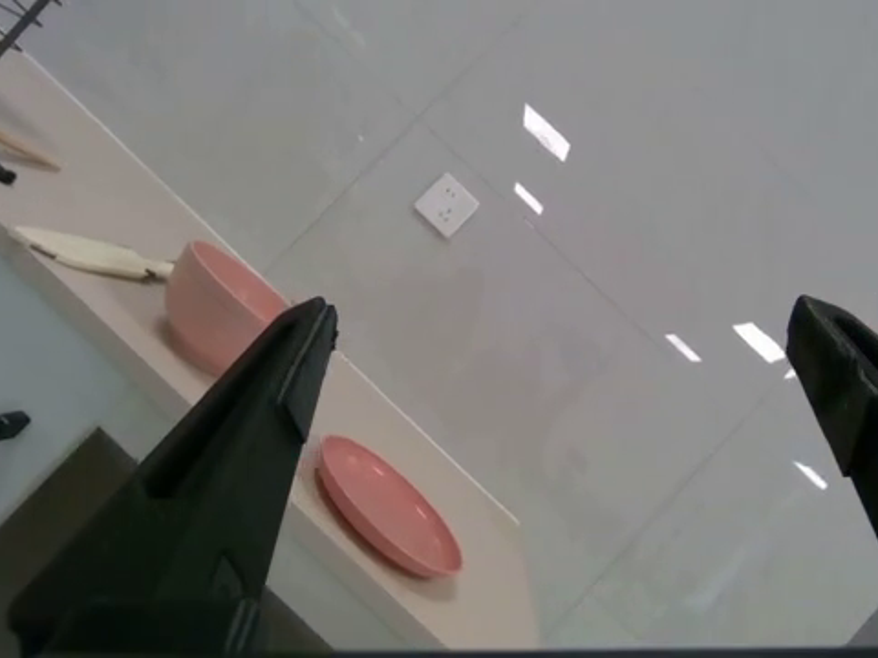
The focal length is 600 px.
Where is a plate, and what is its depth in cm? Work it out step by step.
Position in the image: (388, 509)
Edges: (317, 450), (455, 575)
Size in pixels = √((455 − 317)² + (575 − 450)²) = 186 px
Real size ≈ 16.5 cm
Depth = focal length × real size ÷ size in pixels = 600 × 16.5 ÷ 186 = 53.2 cm
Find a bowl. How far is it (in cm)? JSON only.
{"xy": [214, 300], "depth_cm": 48.9}
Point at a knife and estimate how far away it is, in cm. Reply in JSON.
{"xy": [97, 254], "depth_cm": 49.7}
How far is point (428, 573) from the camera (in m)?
0.493
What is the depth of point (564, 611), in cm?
105.4
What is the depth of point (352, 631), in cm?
45.9
